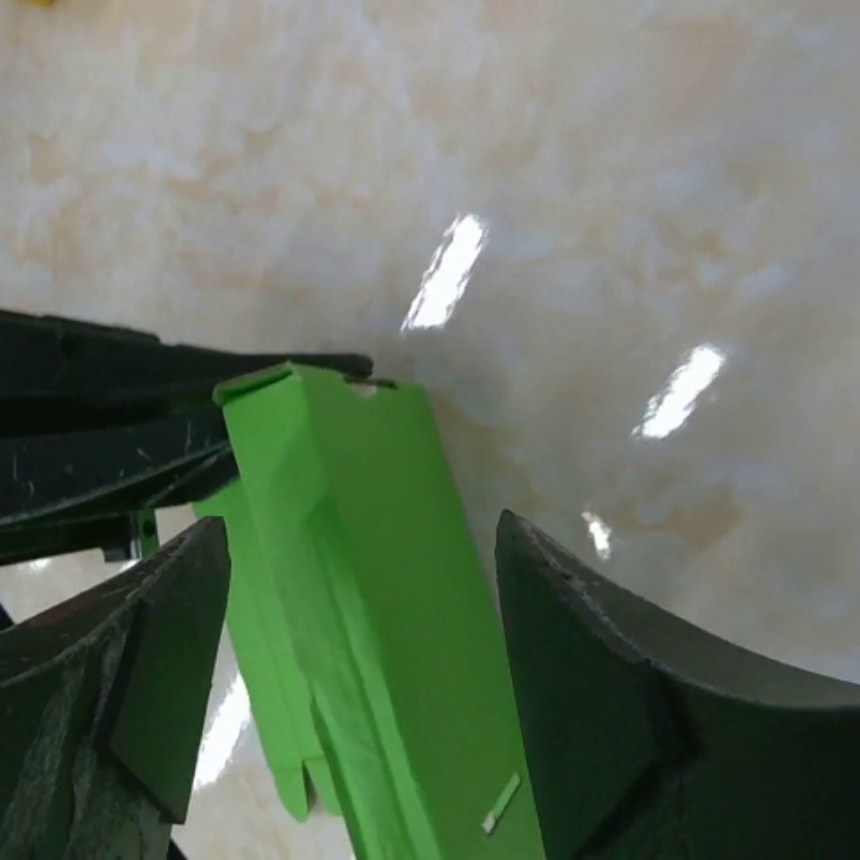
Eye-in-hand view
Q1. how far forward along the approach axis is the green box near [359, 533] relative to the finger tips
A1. About 1.2 cm

